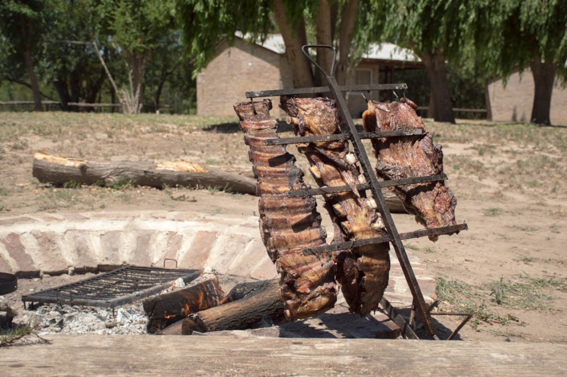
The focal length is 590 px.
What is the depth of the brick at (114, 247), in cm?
444.1
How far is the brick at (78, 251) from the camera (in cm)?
439.1
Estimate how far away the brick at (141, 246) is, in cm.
446.9
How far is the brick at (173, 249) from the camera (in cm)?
447.7
